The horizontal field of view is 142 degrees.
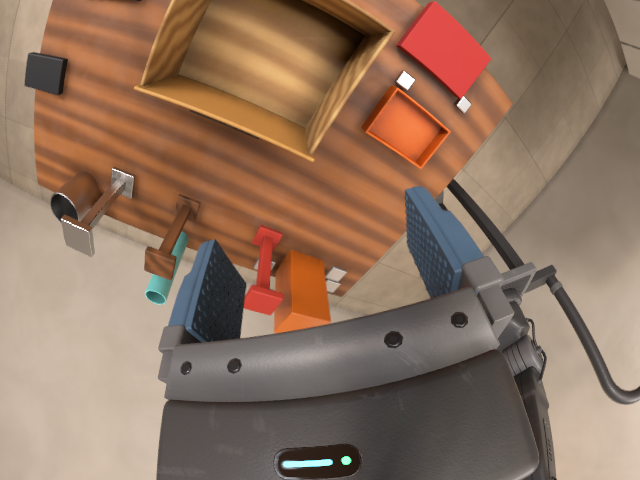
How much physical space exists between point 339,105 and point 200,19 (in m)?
0.191

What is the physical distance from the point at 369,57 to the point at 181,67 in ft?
0.694

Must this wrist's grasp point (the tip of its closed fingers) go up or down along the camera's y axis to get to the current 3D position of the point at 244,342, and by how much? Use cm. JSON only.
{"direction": "down", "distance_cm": 2.8}

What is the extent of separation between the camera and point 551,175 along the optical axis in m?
1.287

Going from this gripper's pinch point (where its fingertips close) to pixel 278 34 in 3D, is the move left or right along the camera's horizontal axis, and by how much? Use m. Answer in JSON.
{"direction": "left", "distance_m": 0.043}

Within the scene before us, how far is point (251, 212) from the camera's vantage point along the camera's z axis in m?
0.386

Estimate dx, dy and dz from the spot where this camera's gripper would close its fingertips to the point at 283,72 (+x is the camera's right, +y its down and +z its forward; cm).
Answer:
(-3.9, -18.9, 11.5)

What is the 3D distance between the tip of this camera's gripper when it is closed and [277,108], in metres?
0.217

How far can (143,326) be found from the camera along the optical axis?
3.554 ft

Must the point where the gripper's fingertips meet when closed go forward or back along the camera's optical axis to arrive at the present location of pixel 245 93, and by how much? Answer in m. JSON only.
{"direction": "forward", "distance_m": 0.126}

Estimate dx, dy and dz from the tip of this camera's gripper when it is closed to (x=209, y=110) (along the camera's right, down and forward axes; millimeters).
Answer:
(-95, -115, 63)

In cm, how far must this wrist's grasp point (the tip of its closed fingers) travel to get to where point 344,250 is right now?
32.9

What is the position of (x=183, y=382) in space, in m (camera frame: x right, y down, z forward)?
(-0.041, 0.042, 0.061)

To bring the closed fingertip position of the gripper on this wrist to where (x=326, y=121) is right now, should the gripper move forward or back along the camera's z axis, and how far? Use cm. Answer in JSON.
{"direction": "forward", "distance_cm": 8.7}

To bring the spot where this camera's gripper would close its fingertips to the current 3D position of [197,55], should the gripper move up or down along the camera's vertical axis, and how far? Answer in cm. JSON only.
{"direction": "up", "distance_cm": 21.0}

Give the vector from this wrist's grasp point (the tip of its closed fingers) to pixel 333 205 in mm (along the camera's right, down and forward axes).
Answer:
(23, -54, 260)

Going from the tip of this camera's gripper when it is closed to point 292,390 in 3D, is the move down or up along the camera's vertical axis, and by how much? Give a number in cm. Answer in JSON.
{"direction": "down", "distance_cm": 3.5}

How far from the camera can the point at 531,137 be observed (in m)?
1.105

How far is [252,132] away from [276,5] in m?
0.156

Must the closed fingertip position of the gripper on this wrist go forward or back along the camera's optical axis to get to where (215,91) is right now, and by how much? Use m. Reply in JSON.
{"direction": "forward", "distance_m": 0.110}
